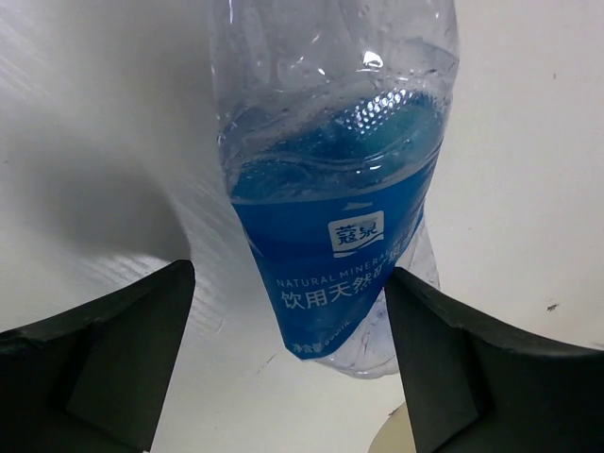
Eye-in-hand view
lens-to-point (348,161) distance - 4.3in.
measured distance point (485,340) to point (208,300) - 4.9in.
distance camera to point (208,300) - 6.7in.
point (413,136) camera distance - 4.8in.
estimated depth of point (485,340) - 2.9in.
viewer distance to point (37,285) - 5.3in.
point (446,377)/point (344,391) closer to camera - Point (446,377).
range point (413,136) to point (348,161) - 1.1in.
